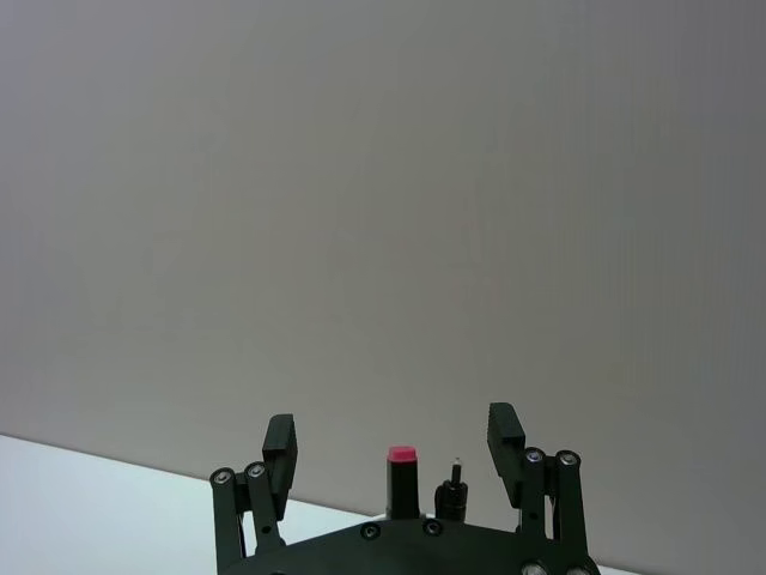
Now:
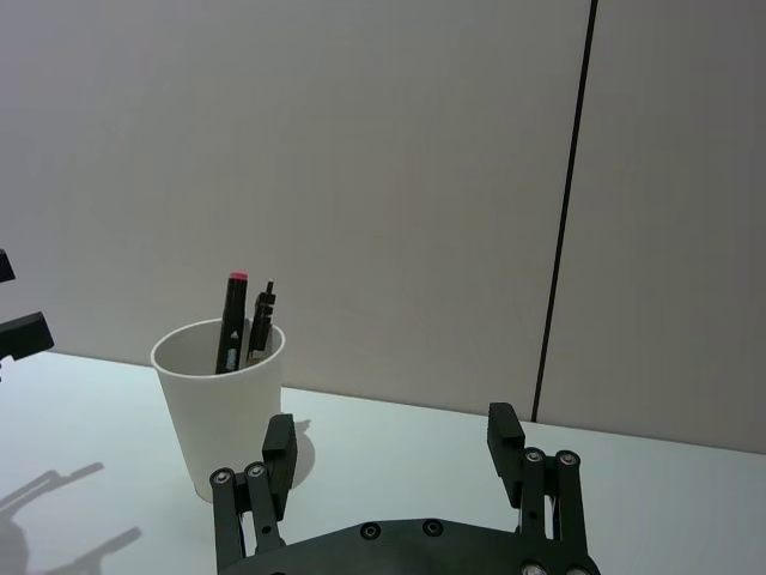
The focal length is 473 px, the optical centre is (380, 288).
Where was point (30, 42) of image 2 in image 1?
[100, 130]
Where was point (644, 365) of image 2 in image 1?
out of view
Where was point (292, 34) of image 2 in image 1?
[441, 43]
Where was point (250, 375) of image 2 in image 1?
out of view
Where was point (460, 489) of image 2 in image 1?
out of view
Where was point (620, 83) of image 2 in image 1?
out of view
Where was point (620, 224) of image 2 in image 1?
out of view
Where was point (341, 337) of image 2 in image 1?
hidden
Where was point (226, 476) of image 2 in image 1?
on the gripper
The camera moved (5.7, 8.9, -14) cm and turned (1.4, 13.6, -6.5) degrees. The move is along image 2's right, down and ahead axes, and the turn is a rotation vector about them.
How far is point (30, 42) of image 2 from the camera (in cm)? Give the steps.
Same point in image 1: (100, 130)
Lens distortion: small
Corrected for the turn = (100, 130) rotated by (-1.4, -13.6, 6.5) degrees = (-51, 70)
Shift in x = -51 - 30 = -81 px
Pixels from centre = -51 - 380 = -431 px
Depth = (focal length * move right - pixels from centre * move ahead) / shift = (473 * 5.7 - (-431) * (-14)) / (-81) = (2696.1 - 6034) / (-81) = -3337.9 / (-81) = 41.2 cm
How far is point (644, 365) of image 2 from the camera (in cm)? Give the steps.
Same point in image 1: out of view, so can't triangulate
Depth: about 39.4 cm
